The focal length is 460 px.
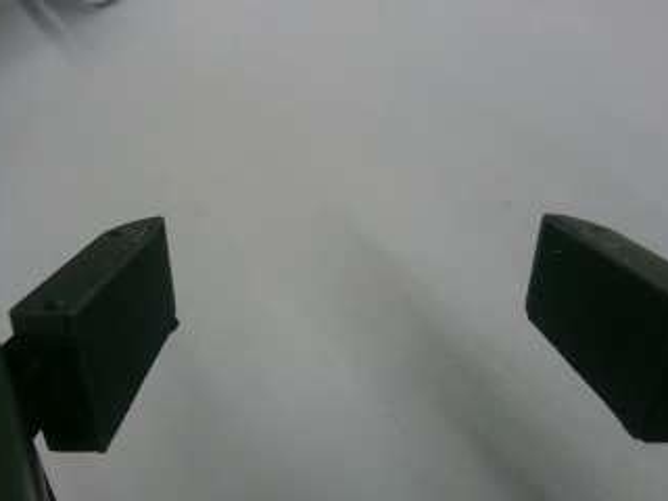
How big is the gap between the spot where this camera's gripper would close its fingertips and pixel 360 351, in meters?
0.049

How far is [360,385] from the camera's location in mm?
147

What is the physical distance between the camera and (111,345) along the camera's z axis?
0.247 feet

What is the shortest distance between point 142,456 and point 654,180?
199mm

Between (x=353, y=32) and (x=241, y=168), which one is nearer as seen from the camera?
(x=241, y=168)

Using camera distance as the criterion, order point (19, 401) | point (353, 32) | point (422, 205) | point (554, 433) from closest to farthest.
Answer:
1. point (19, 401)
2. point (554, 433)
3. point (422, 205)
4. point (353, 32)

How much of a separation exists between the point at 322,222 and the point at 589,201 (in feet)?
0.317

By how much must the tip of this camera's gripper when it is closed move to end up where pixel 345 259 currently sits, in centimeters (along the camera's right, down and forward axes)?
(-0.1, -0.3, 5.9)

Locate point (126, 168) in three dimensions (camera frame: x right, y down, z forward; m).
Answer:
(-0.106, -0.042, 0.228)

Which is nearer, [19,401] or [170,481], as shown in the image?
[19,401]

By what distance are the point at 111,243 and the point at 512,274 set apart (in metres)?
0.123

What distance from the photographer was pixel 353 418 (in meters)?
0.143

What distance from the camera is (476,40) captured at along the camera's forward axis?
214mm

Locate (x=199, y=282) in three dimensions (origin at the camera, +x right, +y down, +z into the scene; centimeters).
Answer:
(-5.5, 1.3, 18.2)

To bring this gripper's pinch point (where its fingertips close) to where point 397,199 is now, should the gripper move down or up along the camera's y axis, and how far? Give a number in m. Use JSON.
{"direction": "up", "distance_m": 0.027}

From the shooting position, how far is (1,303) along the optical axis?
7.96 inches

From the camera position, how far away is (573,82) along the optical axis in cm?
18.9

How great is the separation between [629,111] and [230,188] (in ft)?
0.537

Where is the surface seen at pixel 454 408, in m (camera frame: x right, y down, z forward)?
(0.036, 0.047, 0.138)

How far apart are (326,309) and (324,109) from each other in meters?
0.102

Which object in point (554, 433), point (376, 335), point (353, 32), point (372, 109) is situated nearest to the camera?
point (554, 433)

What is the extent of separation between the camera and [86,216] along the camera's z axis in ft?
0.713

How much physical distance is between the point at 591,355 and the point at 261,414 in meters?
0.103

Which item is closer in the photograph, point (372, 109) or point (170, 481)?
point (170, 481)

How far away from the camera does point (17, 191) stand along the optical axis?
0.787 feet

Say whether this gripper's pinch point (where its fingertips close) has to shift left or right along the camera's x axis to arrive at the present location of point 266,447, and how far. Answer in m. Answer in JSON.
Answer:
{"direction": "left", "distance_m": 0.027}

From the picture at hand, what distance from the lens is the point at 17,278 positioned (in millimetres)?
208
